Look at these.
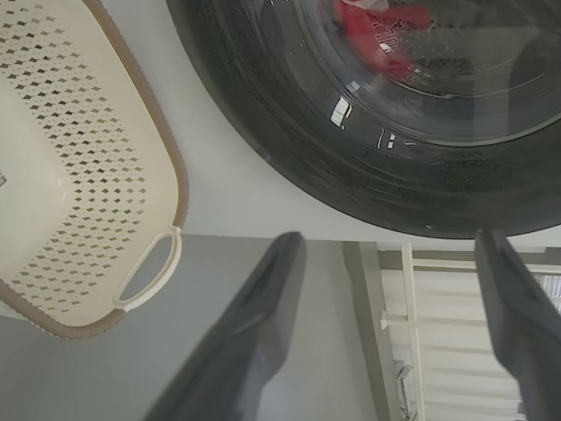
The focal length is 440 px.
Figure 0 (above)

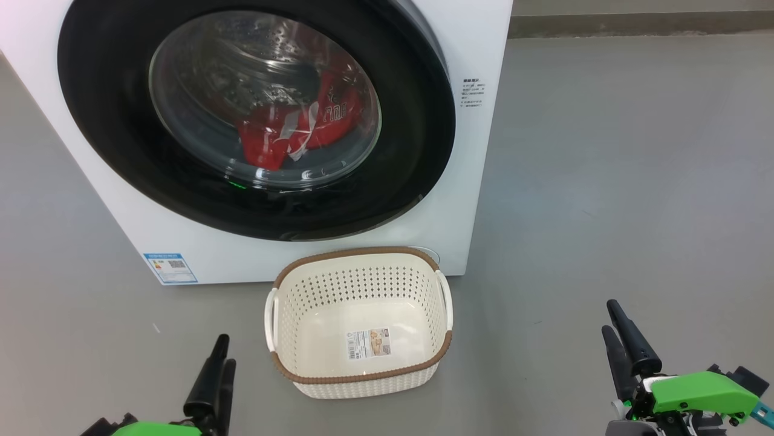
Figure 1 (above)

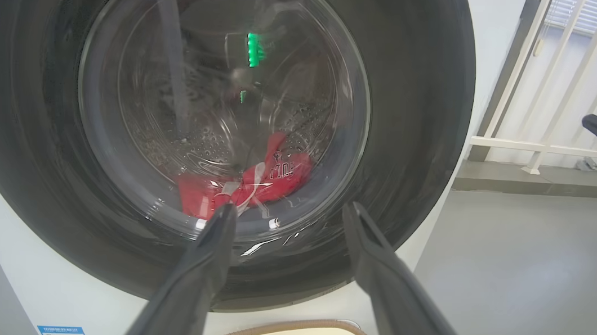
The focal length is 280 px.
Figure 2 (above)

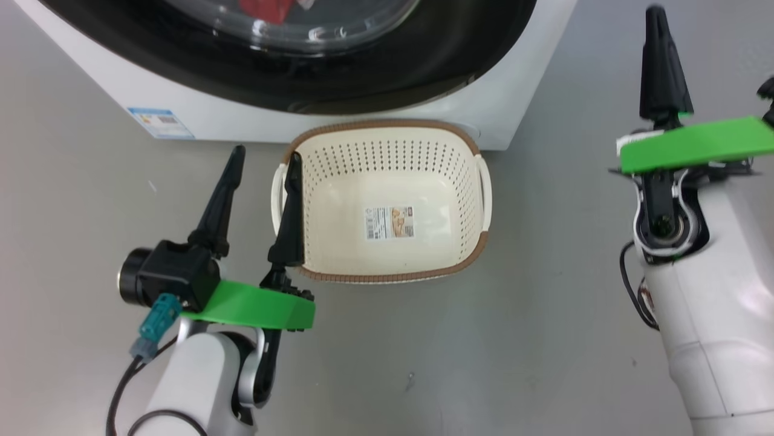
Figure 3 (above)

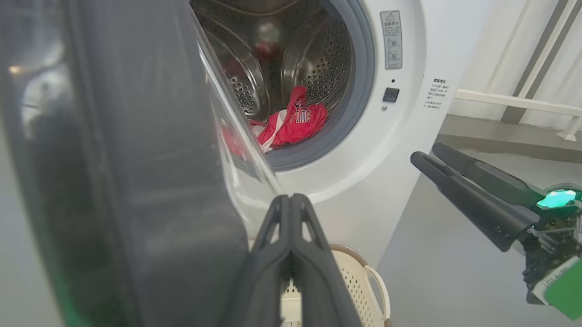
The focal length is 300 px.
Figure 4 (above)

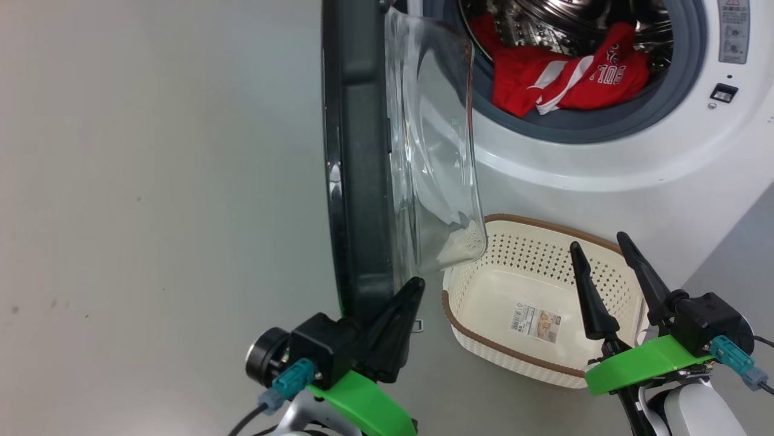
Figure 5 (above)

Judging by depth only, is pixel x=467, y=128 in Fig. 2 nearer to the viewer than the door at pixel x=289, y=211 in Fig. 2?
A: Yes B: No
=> A
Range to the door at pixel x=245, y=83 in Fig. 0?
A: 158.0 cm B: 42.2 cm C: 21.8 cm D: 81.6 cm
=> B
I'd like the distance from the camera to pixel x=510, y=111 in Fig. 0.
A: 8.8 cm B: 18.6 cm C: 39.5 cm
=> C
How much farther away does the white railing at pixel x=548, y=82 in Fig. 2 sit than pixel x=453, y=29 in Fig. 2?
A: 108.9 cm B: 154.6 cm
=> A
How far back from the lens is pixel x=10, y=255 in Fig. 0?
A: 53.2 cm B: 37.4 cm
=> A
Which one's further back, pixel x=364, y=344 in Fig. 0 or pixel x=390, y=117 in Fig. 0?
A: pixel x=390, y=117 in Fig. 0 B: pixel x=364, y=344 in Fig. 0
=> B
